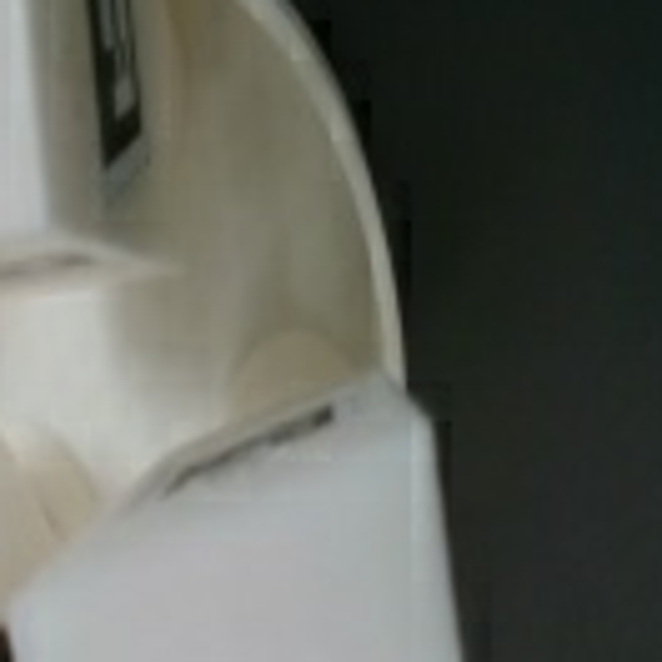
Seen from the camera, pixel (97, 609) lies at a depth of 2.5 in.
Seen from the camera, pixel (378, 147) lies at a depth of 6.4 in.
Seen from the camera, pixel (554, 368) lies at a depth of 6.7 in.
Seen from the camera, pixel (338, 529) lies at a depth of 2.5 in.
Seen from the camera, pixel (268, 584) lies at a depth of 2.5 in.
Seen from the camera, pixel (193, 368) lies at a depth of 6.2 in.
